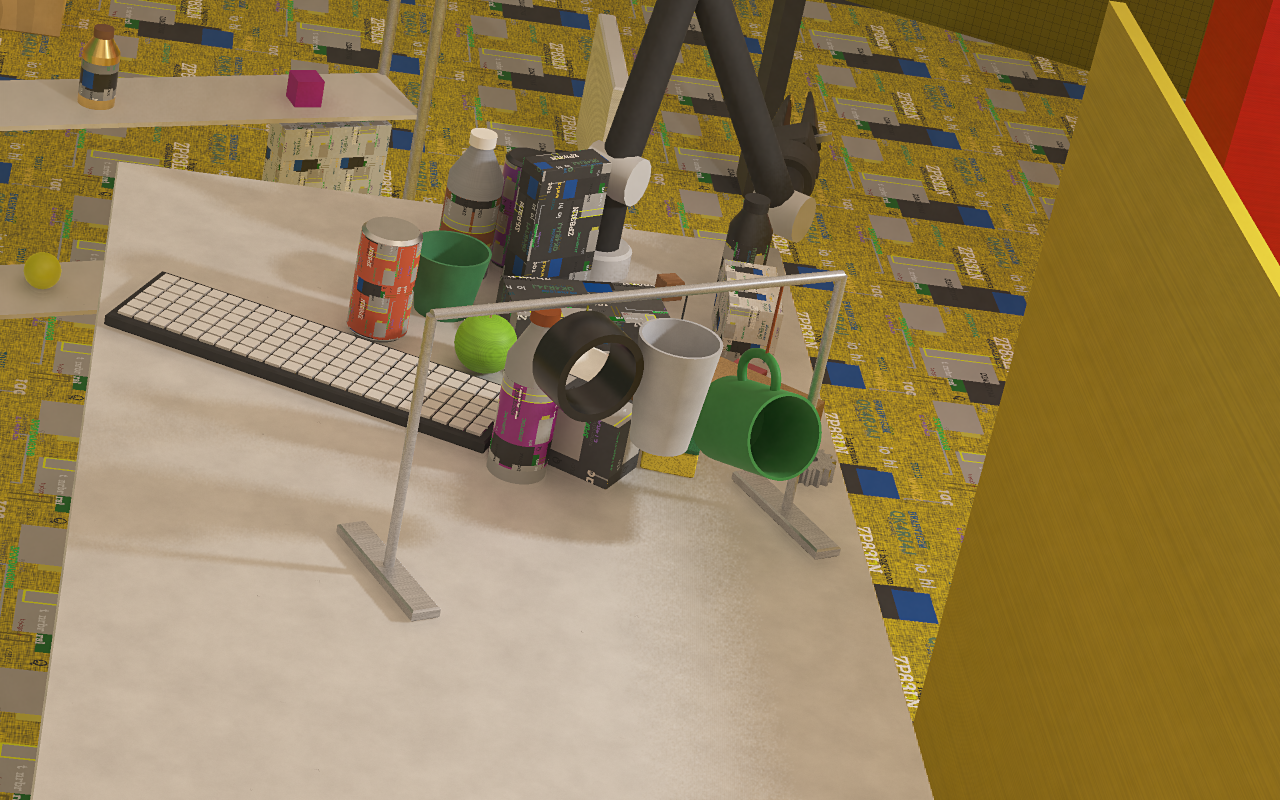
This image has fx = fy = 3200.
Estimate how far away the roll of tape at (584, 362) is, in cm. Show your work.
Real span ~ 10.5 cm
Endpoints: (550, 328), (625, 403)
Span in the image = sqrt((625 - 550)**2 + (403 - 328)**2) = 106 px
Depth = focal length * real span / span in the image = 3200 * 10.5 / 106 = 317.0 cm
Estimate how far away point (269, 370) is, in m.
3.307
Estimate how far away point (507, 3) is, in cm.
634.0
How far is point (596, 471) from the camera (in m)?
3.240
